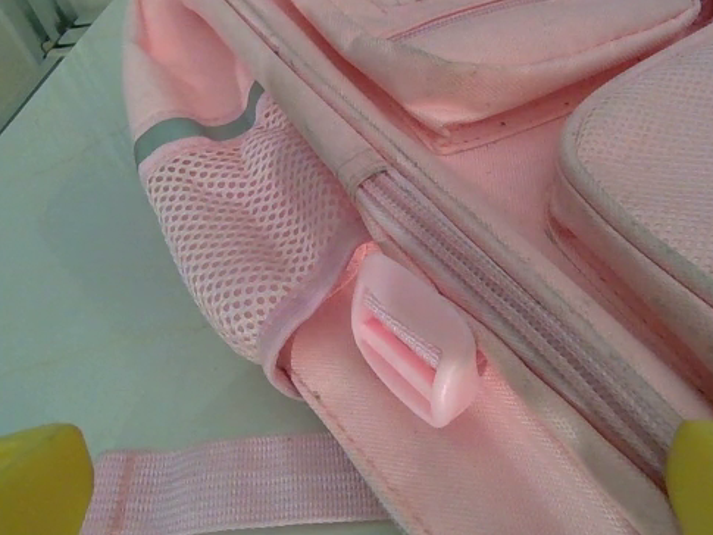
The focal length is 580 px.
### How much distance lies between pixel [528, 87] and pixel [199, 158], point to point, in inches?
roughly 4.1 in

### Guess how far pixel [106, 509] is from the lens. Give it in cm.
17.3 cm or so.

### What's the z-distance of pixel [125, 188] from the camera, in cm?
It's about 26.8 cm away.

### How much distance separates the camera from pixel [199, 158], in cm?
About 18.8 cm.

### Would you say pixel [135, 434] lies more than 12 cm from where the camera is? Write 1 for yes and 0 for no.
1

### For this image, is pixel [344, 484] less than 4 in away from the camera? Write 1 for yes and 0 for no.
0

